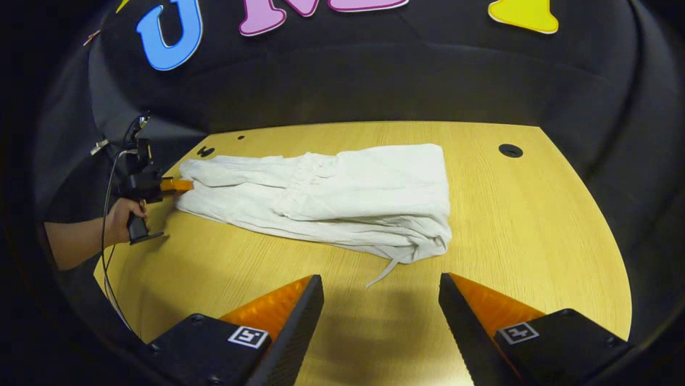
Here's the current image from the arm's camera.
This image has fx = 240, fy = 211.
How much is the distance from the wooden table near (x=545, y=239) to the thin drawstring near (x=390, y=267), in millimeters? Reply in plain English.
Taking depth into account, the wooden table near (x=545, y=239) and the thin drawstring near (x=390, y=267) are 238mm apart.
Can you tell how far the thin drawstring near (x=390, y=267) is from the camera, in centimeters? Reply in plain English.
In this image, the depth of the thin drawstring near (x=390, y=267) is roughly 28.4cm.
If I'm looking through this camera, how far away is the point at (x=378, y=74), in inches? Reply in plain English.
The point at (x=378, y=74) has a depth from the camera of 18.3in.
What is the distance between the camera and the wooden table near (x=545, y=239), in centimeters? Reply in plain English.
The wooden table near (x=545, y=239) is at a depth of 23.9cm.
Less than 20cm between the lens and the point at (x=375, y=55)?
No.
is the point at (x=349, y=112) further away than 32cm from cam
Yes.
